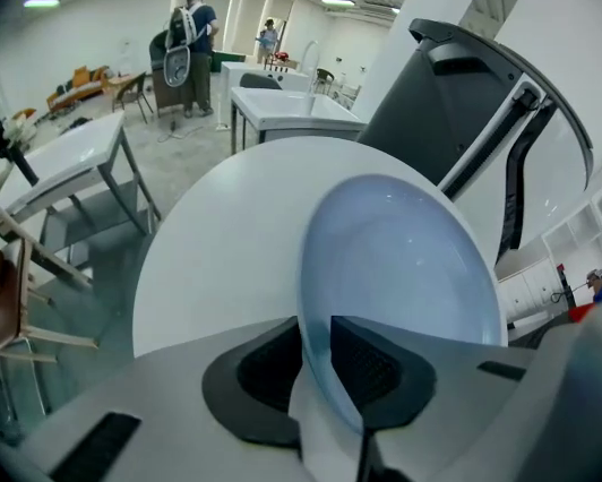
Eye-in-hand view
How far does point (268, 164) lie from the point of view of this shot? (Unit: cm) 18.3 centimeters.
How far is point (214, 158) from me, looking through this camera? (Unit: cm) 145.5 centimeters.
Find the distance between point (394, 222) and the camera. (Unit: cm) 16.5 centimeters.
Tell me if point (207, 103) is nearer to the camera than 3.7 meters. Yes.
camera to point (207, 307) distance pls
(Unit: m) 0.105 meters.
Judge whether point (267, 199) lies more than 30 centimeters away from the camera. No.
